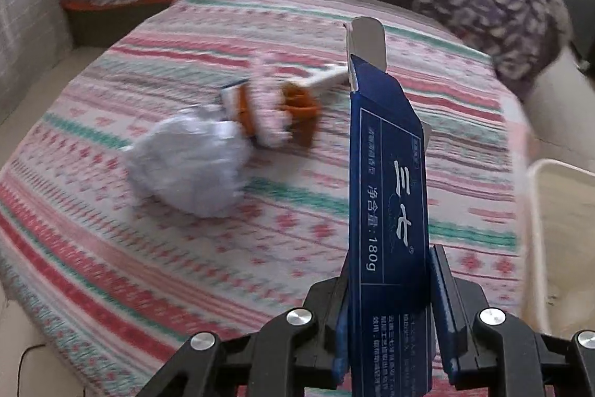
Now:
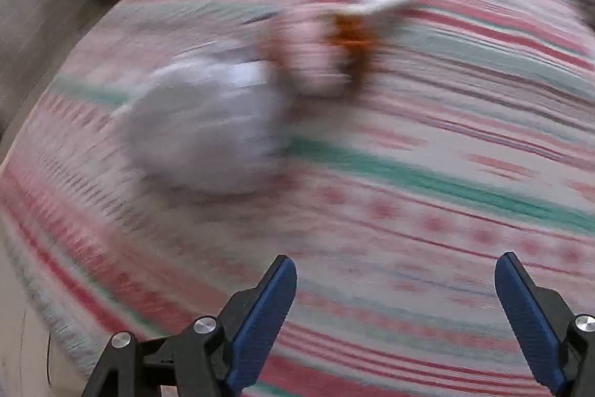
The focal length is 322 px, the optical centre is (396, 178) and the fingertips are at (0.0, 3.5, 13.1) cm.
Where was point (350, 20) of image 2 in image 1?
[304, 92]
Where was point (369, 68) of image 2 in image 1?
[316, 128]
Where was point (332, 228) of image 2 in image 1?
[286, 243]
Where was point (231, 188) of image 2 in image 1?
[211, 214]
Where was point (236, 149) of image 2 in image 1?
[218, 184]
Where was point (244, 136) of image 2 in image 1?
[223, 175]
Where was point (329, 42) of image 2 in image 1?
[287, 108]
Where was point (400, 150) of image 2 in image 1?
[335, 188]
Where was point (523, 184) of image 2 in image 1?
[431, 211]
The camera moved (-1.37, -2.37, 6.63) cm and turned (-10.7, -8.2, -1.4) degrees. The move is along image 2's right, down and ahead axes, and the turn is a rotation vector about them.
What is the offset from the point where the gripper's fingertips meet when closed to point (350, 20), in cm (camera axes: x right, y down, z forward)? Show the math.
Same point in image 1: (304, 92)
Lens distortion: too large to triangulate
Estimated depth: about 19.1 cm
Right of the camera: about -3.0 cm
Down from the camera: about -10.3 cm
Offset = (right, down, depth) - fingertips = (-3.0, -10.3, 19.1) - (0.0, 3.5, 13.1) = (-3.0, -13.8, 6.0) cm
Between the fingers? no
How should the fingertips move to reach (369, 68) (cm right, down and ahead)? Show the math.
Same point in image 1: (316, 128)
Lens distortion: small
With the camera's turn undone = (316, 128) rotated by (10.7, 8.2, 1.4) degrees = (363, 64)
Shift in x = 363 - 369 = -6 px, too small to triangulate
Estimated depth: about 21.5 cm
Right of the camera: about -1.9 cm
Down from the camera: about -7.7 cm
Offset = (right, down, depth) - fingertips = (-1.9, -7.7, 21.5) - (0.0, 3.5, 13.1) = (-1.9, -11.2, 8.4) cm
Between the fingers? no
